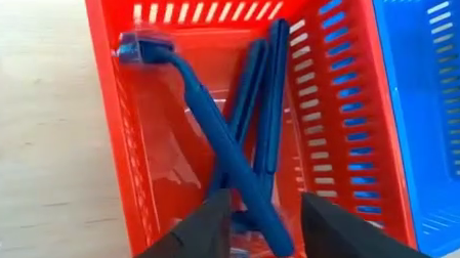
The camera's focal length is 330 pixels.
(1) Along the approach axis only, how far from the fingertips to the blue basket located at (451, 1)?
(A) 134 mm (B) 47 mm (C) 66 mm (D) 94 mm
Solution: (A)
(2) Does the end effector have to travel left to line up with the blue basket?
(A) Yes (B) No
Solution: (B)
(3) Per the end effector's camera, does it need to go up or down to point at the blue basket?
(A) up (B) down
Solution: (A)
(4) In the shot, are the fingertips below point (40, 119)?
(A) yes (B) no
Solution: (A)
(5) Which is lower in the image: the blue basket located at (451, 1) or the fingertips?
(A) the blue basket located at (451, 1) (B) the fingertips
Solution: (B)
